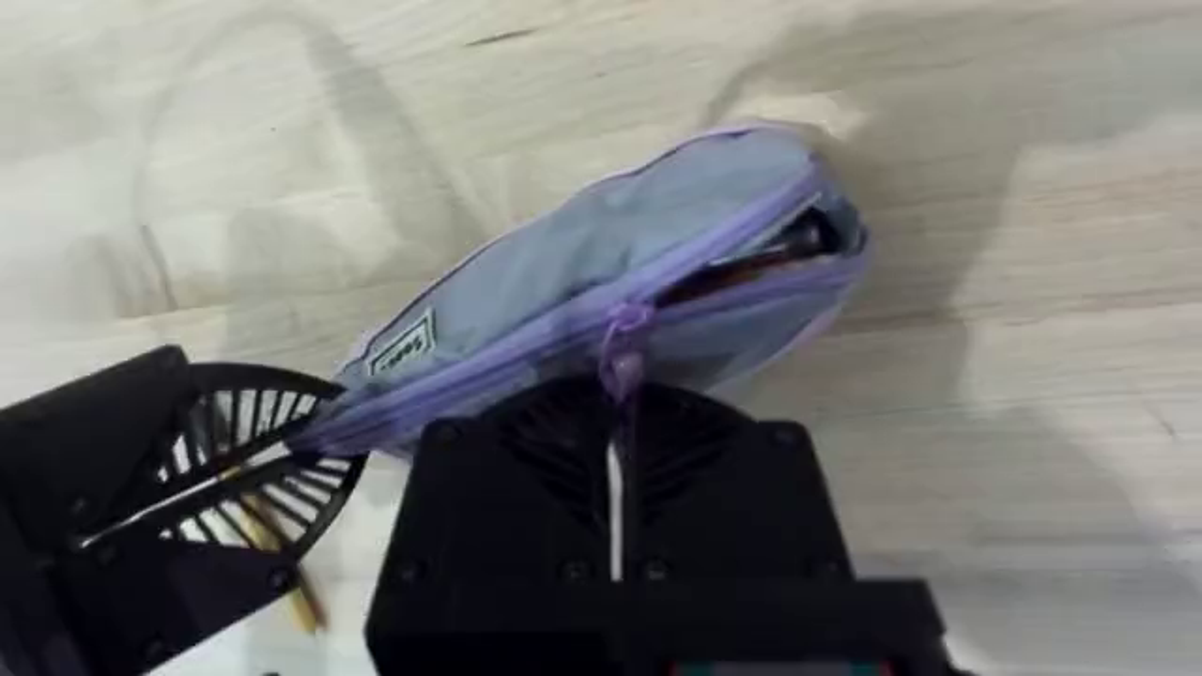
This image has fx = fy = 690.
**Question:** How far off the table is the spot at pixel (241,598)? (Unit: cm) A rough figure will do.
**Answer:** The spot at pixel (241,598) is 13 centimetres above the table.

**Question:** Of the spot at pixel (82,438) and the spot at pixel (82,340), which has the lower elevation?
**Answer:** The one that's lower is the spot at pixel (82,340).

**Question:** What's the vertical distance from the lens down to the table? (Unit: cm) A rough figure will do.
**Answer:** The camera is 28 centimetres above the table.

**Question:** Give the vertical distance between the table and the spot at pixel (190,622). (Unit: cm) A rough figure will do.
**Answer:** Relative to the table, the height of the spot at pixel (190,622) is 14 centimetres.

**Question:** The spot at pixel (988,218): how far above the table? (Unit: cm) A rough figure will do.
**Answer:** Measured up from the table, the spot at pixel (988,218) is at 0 centimetres.

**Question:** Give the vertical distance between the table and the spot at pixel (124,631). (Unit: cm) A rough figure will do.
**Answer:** Measured up from the table, the spot at pixel (124,631) is at 15 centimetres.

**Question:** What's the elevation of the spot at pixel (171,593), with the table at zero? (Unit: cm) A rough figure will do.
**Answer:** The spot at pixel (171,593) is 14 centimetres above the table.

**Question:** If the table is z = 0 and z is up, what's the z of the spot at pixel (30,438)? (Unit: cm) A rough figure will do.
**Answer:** Measured up from the table, the spot at pixel (30,438) is at 15 centimetres.

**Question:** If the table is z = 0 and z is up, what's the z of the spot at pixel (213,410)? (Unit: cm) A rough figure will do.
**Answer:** The spot at pixel (213,410) is 11 centimetres above the table.

